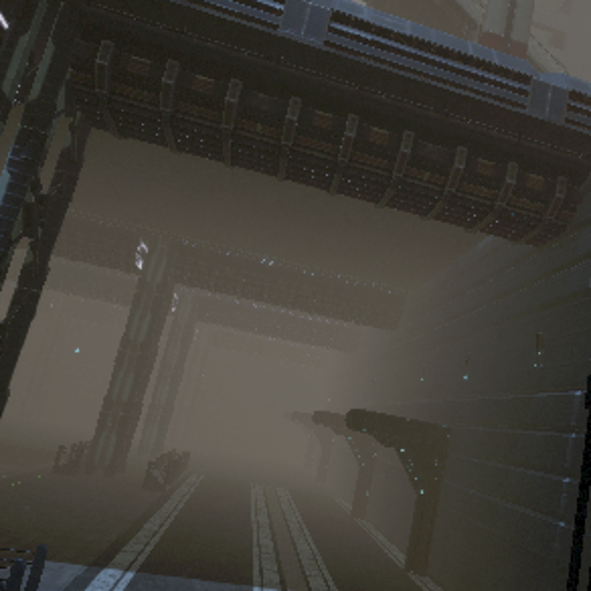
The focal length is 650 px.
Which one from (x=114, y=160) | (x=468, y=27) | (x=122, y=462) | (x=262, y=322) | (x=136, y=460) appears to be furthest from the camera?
(x=262, y=322)

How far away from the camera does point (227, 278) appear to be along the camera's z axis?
3485 cm

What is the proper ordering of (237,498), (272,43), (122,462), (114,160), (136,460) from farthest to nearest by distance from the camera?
(136,460) → (122,462) → (237,498) → (114,160) → (272,43)

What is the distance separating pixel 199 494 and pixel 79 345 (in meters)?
43.1

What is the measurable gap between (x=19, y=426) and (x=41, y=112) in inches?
1838

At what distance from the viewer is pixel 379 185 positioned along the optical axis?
16052mm

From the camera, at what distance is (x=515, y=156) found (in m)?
15.2

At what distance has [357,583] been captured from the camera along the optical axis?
1857 centimetres

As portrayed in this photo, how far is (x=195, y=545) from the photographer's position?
68.2 ft

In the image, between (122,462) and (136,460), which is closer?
(122,462)

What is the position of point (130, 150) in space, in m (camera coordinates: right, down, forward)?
(-5.31, -4.91, 23.78)

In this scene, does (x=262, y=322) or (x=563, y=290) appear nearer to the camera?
(x=563, y=290)

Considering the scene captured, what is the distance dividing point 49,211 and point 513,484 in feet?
43.6

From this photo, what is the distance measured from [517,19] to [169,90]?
64.4ft

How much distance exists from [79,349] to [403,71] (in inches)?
2477

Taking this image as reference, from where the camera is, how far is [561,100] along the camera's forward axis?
589 inches

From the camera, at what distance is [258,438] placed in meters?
71.2

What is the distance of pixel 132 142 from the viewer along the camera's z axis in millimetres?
22959

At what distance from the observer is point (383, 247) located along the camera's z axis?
91.0ft

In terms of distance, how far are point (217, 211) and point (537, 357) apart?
635 inches

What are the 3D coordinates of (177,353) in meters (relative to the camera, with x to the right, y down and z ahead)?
(-7.90, 4.14, 49.08)

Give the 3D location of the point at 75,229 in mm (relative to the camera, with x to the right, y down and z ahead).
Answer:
(-10256, -3202, 34781)

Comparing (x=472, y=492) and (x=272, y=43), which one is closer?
(x=272, y=43)
